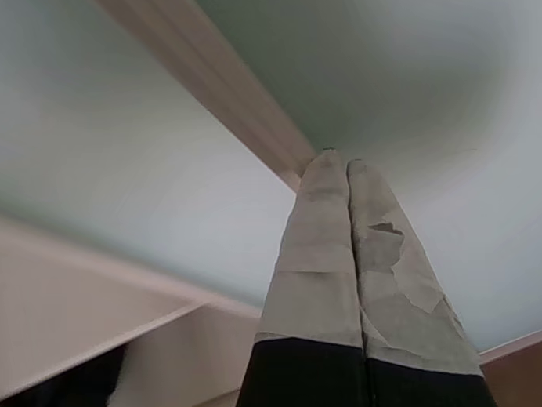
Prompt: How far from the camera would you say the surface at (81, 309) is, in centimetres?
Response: Looks like 51.9 cm.

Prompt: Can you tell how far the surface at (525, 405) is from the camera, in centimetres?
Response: 81.9 cm.

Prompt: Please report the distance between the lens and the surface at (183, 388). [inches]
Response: Around 38.0 in.

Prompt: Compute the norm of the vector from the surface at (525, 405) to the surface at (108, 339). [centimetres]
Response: approx 69.9 cm

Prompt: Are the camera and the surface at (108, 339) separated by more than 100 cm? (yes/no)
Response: No

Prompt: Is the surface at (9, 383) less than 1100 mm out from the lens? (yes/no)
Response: Yes

